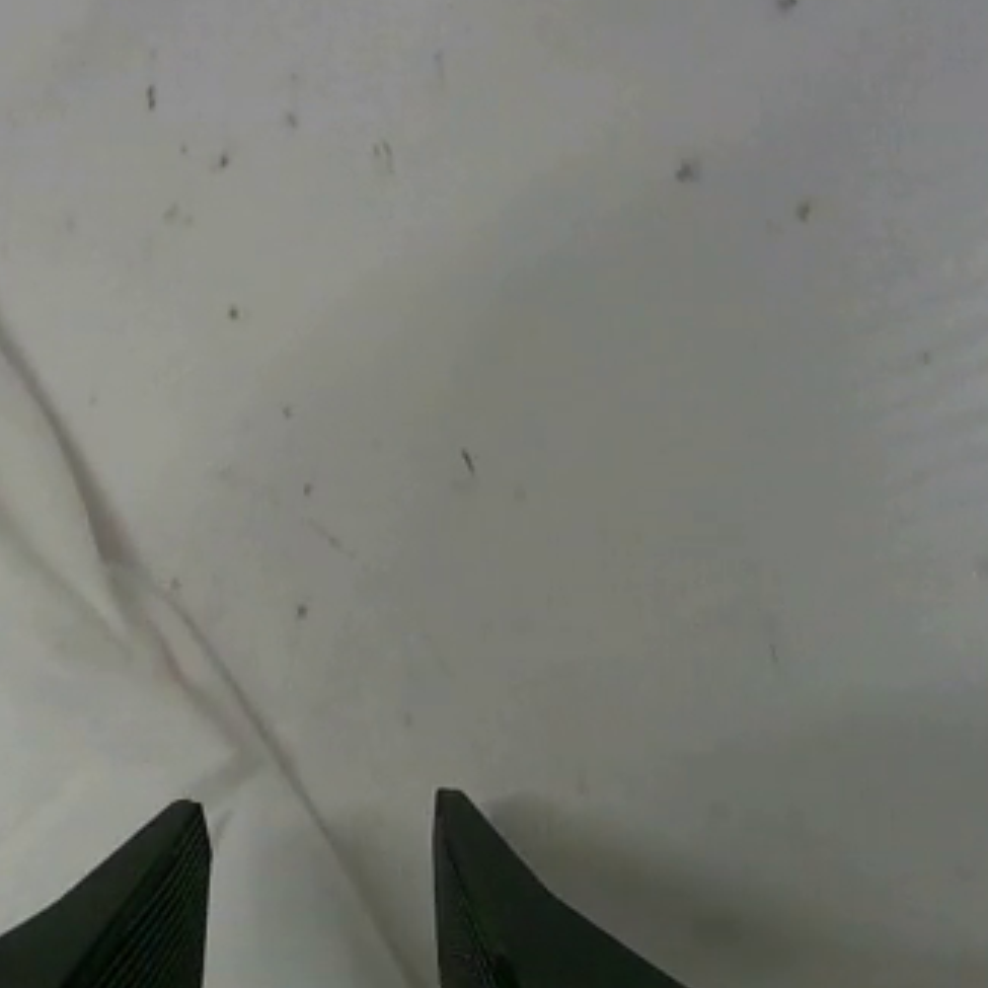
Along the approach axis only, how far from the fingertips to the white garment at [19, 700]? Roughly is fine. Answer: 6 cm.
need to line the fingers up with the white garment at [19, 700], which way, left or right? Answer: Left, that's it.
